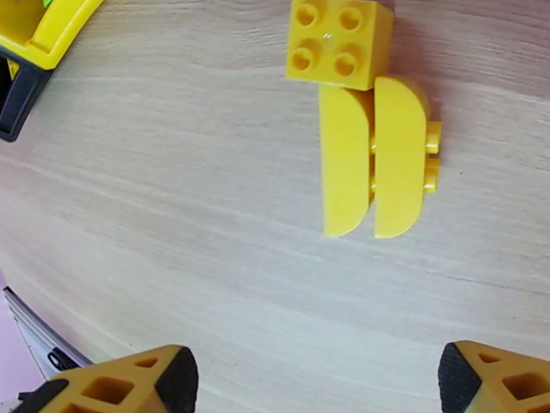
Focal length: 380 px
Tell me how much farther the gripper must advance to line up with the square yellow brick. 7.5 cm from the fingertips.
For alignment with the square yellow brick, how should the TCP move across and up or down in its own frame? I'd say 0.6 cm to the right and 7.0 cm up.
